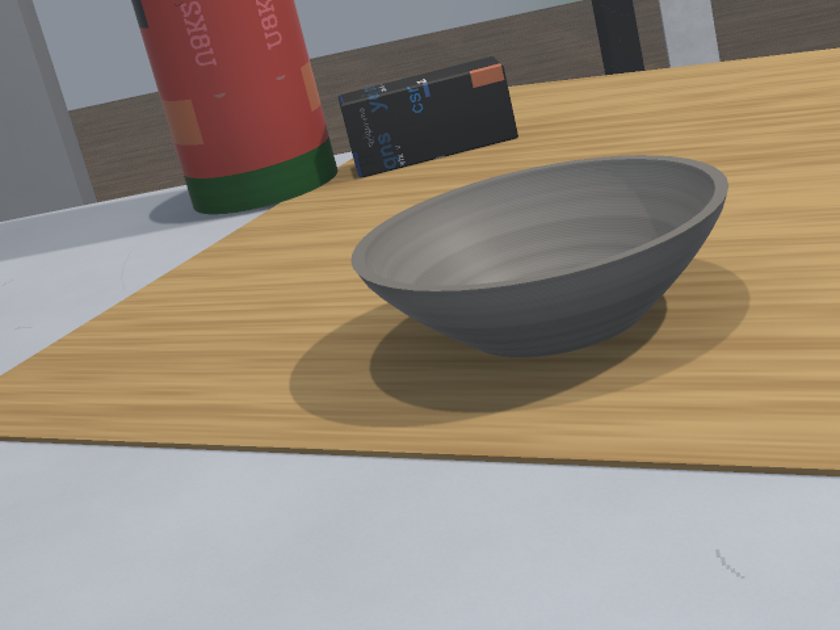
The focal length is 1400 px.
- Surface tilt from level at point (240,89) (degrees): 90
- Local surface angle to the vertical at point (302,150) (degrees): 1
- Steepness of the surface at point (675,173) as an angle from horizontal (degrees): 65
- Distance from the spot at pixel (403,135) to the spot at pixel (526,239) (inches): 6.7
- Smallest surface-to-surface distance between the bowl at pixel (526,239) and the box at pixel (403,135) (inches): 6.1
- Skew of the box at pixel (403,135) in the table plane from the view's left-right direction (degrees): 7
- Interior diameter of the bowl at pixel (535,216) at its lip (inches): 3.5
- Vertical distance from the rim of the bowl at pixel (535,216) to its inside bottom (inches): 1.0
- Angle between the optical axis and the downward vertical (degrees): 70
